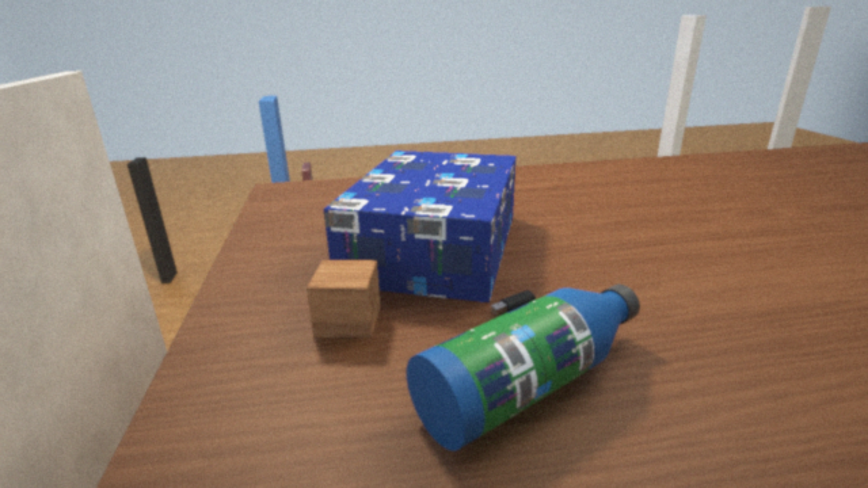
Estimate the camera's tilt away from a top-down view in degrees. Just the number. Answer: 65
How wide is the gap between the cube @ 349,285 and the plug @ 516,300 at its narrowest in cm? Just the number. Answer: 10.2
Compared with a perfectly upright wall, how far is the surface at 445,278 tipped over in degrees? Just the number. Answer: 0
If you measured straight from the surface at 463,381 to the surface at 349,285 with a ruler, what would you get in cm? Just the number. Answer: 15.0
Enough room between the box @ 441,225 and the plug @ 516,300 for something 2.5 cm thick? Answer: no
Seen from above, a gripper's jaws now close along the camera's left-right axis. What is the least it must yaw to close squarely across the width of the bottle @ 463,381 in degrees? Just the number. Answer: 55
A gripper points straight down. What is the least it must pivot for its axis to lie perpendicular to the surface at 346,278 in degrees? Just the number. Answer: 0
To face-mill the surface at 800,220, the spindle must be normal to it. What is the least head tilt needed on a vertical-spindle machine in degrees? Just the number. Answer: 0
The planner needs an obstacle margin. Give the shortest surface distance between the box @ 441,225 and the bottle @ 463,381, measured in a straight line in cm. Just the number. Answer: 7.1
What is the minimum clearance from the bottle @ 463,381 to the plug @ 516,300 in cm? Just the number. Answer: 4.7
